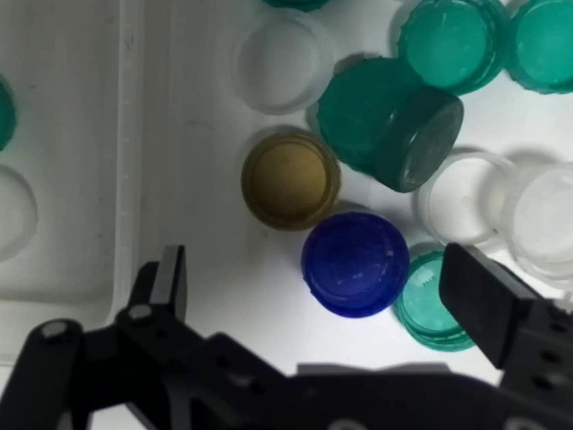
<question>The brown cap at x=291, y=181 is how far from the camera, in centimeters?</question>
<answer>20.8 centimeters.</answer>
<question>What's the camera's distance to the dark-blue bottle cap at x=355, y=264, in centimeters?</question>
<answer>20.6 centimeters.</answer>
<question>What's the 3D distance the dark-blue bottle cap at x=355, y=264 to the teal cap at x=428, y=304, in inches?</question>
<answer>1.5 inches.</answer>
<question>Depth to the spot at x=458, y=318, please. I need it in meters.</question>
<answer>0.163 meters.</answer>
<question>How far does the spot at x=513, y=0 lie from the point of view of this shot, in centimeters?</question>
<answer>20.6 centimeters.</answer>
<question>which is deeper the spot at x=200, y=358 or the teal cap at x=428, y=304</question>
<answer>The teal cap at x=428, y=304.</answer>
